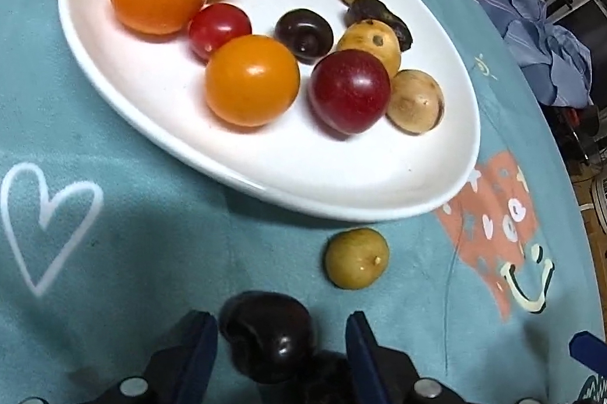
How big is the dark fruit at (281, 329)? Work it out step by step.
Real size ~ 3.0 cm
Endpoints: (231, 350), (310, 318)
Size in pixels = sqrt((310 - 231)**2 + (350 - 318)**2) = 85 px
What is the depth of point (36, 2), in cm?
12.6
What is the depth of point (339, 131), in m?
0.16
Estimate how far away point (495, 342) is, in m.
0.19
